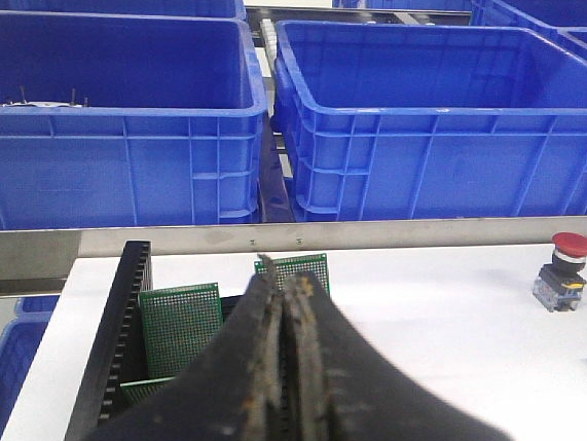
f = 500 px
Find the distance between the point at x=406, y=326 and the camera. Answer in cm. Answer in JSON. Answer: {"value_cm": 50.7}
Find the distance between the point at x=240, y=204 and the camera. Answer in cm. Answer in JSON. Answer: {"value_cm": 58.4}
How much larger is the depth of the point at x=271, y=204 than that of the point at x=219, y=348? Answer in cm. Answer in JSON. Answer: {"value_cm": 54.0}
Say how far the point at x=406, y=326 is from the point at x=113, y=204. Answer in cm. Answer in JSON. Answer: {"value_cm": 33.7}
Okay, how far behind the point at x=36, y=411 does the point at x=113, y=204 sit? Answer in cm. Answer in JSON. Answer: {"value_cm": 16.2}
